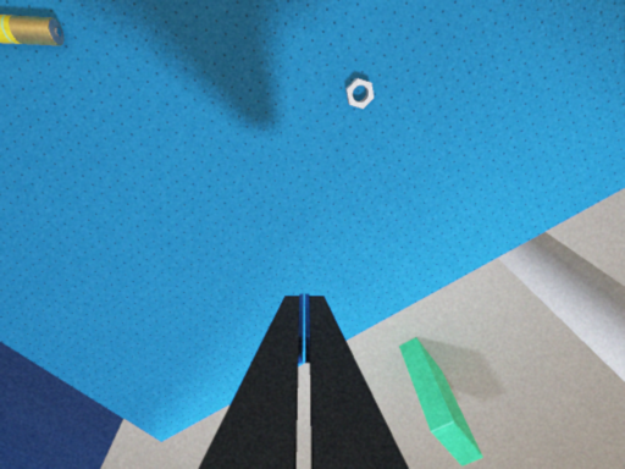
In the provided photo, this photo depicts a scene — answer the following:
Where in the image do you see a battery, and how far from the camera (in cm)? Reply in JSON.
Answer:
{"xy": [31, 31], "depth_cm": 19.4}

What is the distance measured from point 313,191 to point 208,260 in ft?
0.346

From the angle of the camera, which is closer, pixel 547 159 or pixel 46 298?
pixel 547 159

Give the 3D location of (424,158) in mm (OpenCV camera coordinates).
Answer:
(83, -57, 254)

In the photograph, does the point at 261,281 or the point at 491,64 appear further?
the point at 261,281

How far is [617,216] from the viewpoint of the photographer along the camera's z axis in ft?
4.200

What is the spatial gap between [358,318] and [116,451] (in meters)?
2.055

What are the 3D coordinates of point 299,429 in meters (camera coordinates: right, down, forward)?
(-0.066, 0.996, 1.757)

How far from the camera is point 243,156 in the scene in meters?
0.247

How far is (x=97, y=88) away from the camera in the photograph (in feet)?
0.727

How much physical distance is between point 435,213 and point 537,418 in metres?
2.140

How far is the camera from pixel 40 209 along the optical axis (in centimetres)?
25.7

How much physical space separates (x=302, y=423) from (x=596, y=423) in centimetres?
160.6

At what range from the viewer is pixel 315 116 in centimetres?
23.7

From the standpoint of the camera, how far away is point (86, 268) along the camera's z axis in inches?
11.08

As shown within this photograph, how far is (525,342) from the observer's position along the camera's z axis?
1557 mm

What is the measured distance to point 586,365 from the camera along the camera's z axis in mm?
1652

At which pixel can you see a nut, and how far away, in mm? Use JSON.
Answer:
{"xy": [365, 99], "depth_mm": 227}
